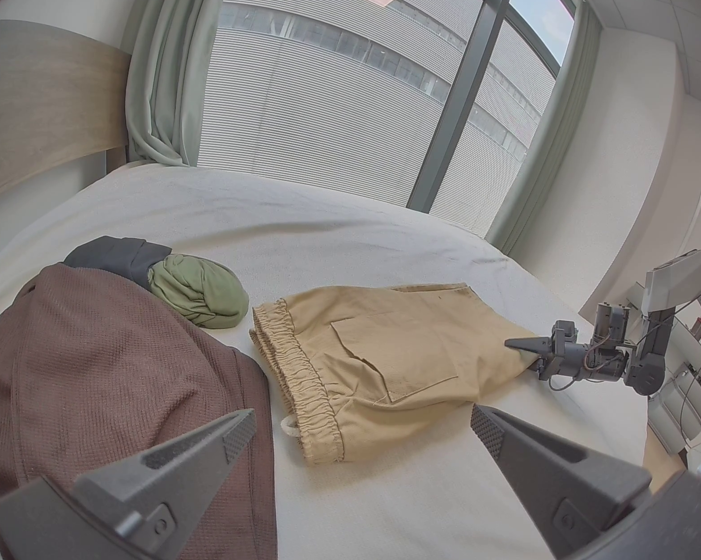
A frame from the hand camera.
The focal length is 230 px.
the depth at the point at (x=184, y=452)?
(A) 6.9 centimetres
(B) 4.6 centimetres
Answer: B
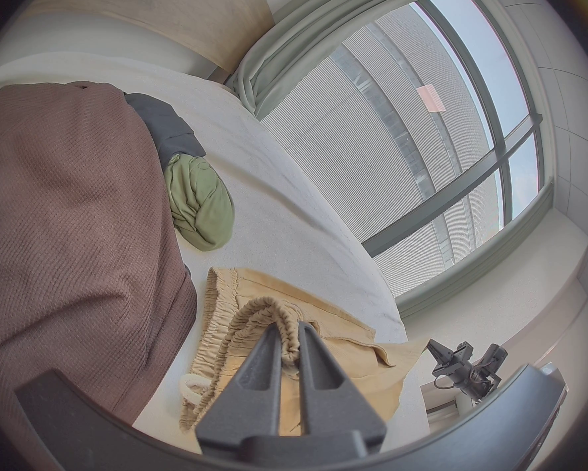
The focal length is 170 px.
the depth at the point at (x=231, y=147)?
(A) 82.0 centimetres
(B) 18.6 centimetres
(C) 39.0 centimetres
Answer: C
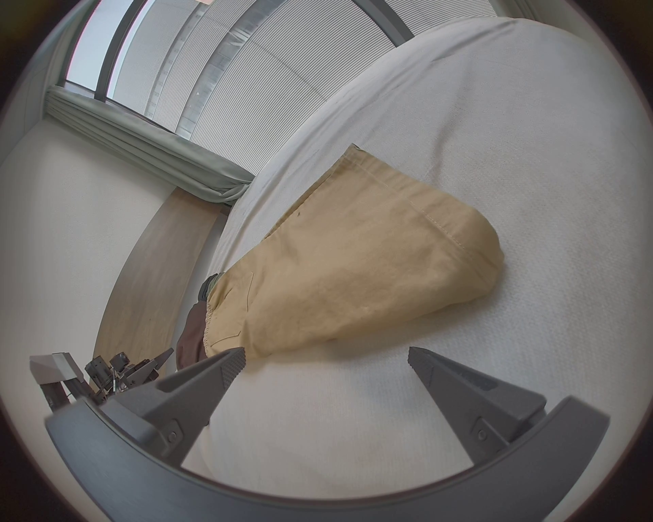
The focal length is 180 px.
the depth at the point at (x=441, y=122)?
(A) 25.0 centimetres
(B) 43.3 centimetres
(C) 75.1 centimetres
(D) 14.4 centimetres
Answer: D
